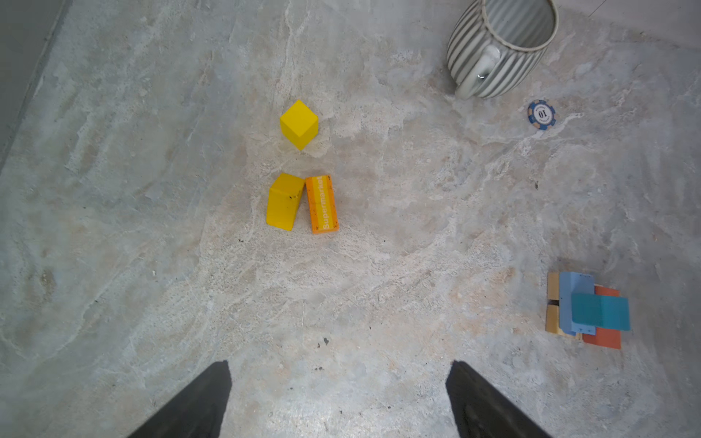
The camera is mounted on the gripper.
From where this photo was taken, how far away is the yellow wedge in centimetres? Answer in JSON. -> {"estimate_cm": 25.2}
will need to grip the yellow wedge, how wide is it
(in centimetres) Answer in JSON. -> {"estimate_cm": 3.2}
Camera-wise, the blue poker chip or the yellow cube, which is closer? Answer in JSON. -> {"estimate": "yellow cube"}
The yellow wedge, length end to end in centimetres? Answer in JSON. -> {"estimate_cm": 5.5}
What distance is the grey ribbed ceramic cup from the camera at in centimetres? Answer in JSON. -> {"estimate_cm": 25.2}
